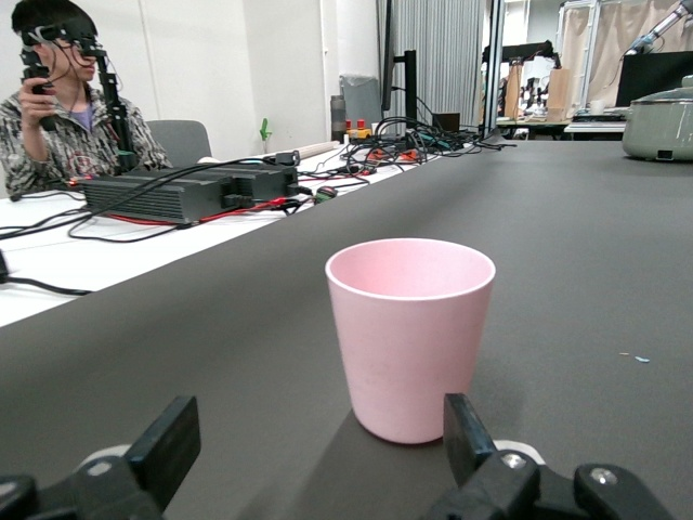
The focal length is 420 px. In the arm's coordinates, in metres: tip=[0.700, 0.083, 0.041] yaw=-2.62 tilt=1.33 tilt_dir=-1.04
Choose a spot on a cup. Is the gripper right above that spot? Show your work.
Cup: at (403, 352)
Spot straight below the gripper: (329, 488)
Gap right in the image ≈ 0.033 m
Gap up in the image ≈ 0.012 m
Image right, in the arm's axes = (cos(yaw), sin(yaw)) = (cos(-2.62), sin(-2.62)) = (-0.867, -0.498)
Image up, in the arm's axes = (-sin(yaw), cos(yaw)) = (0.498, -0.867)
Move = gap right × image right + gap up × image up = 0.033 × (-0.867, -0.498) + 0.012 × (0.498, -0.867) = (-0.023, -0.027) m
Target = tip + move = (0.700, 0.083) + (-0.023, -0.027) = (0.677, 0.056) m
Length of the move = √((-0.023)² + (-0.027)²) = 0.035 m
Lined up (within 0.02 m)? 0.035 ≥ 0.02, so no
